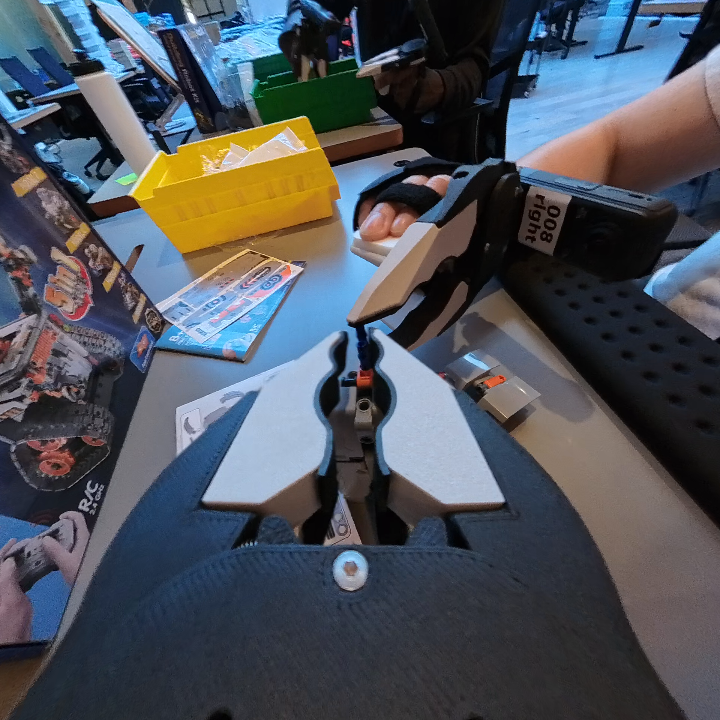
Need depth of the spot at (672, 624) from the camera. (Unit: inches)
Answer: about 6.3 in
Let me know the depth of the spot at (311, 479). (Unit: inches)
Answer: about 2.7 in
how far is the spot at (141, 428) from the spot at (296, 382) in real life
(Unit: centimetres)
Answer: about 27.6 cm
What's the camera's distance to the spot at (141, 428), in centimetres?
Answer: about 29.1 cm
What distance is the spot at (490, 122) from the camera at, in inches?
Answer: about 41.9 in
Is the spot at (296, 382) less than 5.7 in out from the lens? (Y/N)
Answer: Y
